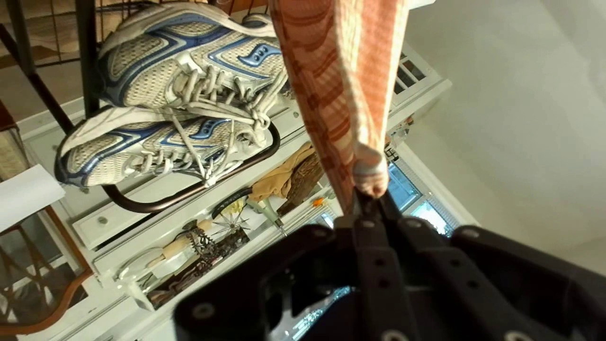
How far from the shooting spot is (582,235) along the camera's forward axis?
244.3 centimetres

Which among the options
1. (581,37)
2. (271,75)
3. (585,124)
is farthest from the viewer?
(585,124)

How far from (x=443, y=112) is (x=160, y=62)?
8.976 feet

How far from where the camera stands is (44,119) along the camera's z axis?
5.519ft

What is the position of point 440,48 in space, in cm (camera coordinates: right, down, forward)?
(96.5, -88.6, 249.2)

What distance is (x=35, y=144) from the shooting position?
5.337ft

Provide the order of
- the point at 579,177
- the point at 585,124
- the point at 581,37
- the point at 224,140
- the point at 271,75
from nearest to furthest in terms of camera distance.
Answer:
the point at 271,75 < the point at 224,140 < the point at 581,37 < the point at 585,124 < the point at 579,177

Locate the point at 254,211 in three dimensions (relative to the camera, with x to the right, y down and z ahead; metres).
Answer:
(-0.318, 0.246, 2.167)

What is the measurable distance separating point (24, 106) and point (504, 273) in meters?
2.001

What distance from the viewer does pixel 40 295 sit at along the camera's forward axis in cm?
135.2

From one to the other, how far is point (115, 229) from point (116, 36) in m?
1.458

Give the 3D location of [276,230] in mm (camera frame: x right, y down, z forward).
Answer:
(-187, 384, 2265)

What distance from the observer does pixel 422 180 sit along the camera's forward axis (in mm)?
2861

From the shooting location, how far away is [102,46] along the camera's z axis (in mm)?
290

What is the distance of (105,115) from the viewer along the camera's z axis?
1.193 feet

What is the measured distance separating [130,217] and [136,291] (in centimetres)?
40.3

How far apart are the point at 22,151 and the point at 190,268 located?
1.008 metres

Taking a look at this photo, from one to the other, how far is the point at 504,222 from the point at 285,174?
198.4 centimetres

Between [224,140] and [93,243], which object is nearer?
[224,140]

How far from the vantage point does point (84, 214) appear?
60.38 inches

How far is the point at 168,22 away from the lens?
31.1cm

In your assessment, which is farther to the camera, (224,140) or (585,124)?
(585,124)

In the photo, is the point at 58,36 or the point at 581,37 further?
the point at 581,37
